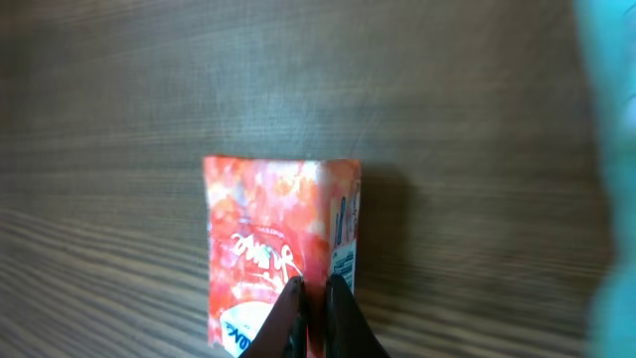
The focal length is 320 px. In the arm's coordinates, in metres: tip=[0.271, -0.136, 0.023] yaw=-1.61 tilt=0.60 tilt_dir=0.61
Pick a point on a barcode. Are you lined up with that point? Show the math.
Barcode: at (343, 267)
Going straight down, the gripper lands at: (315, 293)
Gap right in the image ≈ 0.006 m
Gap up in the image ≈ 0.006 m
Image right, in the arm's axes = (cos(yaw), sin(yaw)) = (cos(-1.61), sin(-1.61)) = (-0.039, -0.999)
Image up, in the arm's axes = (-sin(yaw), cos(yaw)) = (0.999, -0.039)
Move = gap right × image right + gap up × image up = 0.006 × (-0.039, -0.999) + 0.006 × (0.999, -0.039) = (0.006, -0.006) m
Target = tip + move = (0.271, -0.136) + (0.006, -0.006) = (0.277, -0.142) m
Distance to move = √(0.006² + (-0.006)²) = 0.008 m
Lined up (within 0.02 m)? 0.008 < 0.02, so yes
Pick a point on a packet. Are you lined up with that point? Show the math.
Packet: at (283, 203)
Going straight down, the gripper lands at: (315, 293)
Gap right in the image ≈ -0.010 m
Gap up in the image ≈ 0.026 m
Image right, in the arm's axes = (cos(yaw), sin(yaw)) = (cos(-1.61), sin(-1.61)) = (-0.039, -0.999)
Image up, in the arm's axes = (-sin(yaw), cos(yaw)) = (0.999, -0.039)
Move = gap right × image right + gap up × image up = -0.010 × (-0.039, -0.999) + 0.026 × (0.999, -0.039) = (0.026, 0.009) m
Target = tip + move = (0.271, -0.136) + (0.026, 0.009) = (0.297, -0.127) m
Distance to move = √(0.026² + 0.009²) = 0.028 m
Lined up (within 0.02 m)? 0.028 ≥ 0.02, so no
